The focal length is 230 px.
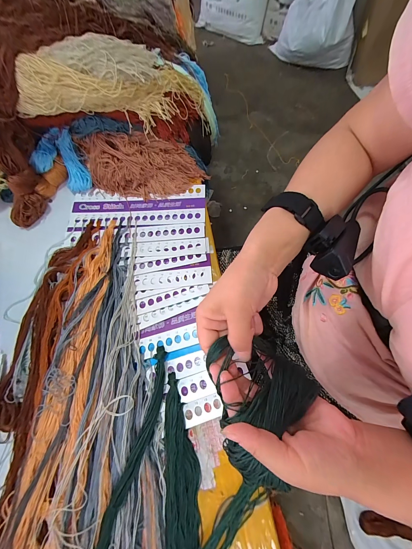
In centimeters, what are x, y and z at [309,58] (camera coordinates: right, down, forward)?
(50.0, -104.3, 112.4)

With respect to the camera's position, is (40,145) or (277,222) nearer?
(277,222)

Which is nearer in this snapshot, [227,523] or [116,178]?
[227,523]

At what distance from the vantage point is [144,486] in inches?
11.20

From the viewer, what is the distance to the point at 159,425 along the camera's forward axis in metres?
0.31

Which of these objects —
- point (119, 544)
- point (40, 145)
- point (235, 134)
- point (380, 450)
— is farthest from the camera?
point (235, 134)

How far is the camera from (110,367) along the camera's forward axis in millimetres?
315

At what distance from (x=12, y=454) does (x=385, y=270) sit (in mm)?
486

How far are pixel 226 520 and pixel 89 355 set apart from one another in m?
0.26

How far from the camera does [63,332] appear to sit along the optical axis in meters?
0.33

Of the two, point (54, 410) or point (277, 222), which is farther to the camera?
point (54, 410)

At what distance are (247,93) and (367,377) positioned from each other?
4.416ft

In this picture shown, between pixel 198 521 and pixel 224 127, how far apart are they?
1.35m

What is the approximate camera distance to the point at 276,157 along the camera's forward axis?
3.659 feet

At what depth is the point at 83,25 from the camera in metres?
0.33

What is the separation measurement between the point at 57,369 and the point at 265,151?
4.003 ft

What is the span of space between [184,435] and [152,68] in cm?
50.9

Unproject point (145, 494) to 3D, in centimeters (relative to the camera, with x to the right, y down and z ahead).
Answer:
(-7.3, 26.7, 28.2)

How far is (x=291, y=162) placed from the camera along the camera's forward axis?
43.71 inches

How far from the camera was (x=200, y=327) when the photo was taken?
0.740 ft

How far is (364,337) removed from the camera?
0.27 m

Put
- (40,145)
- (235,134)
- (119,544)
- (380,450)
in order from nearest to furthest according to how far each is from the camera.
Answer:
(380,450) → (119,544) → (40,145) → (235,134)

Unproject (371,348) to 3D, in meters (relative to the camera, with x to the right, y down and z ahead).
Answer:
(0.192, 0.085, 0.264)
